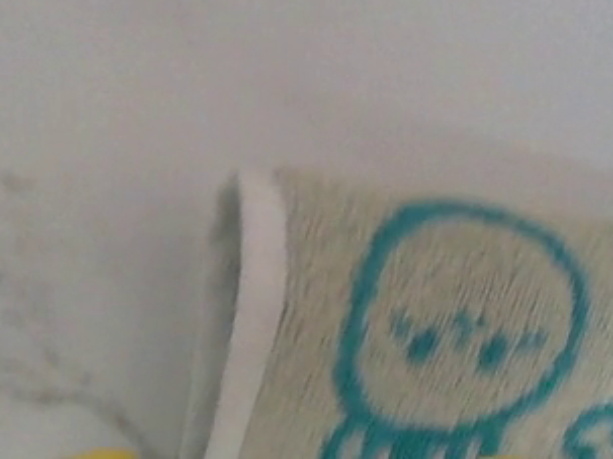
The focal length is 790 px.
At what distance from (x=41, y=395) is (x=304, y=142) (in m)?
0.064

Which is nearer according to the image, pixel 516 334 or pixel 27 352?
pixel 27 352

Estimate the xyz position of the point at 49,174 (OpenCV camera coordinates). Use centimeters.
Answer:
(-4.3, -0.9, 13.2)

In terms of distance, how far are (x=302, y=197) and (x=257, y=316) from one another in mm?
23

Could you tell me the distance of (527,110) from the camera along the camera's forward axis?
0.167 m

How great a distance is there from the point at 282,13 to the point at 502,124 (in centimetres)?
5.1

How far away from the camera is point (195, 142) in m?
0.141

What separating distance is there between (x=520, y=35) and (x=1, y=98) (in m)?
0.104

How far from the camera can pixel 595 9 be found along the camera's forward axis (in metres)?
0.175

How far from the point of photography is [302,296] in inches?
5.56

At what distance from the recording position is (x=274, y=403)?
0.140 m

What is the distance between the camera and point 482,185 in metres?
0.161

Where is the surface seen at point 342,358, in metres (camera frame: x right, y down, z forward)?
(0.007, 0.023, 0.143)

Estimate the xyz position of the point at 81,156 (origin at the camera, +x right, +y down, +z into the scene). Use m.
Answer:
(-0.038, -0.012, 0.134)

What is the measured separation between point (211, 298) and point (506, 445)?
6.4 cm

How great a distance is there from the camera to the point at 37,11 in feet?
0.437

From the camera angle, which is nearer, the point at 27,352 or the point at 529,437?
the point at 27,352

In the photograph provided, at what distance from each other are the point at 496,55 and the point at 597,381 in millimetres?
70

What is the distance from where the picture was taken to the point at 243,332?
0.139 meters

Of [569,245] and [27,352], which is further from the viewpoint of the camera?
[569,245]

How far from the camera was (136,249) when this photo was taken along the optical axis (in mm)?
136
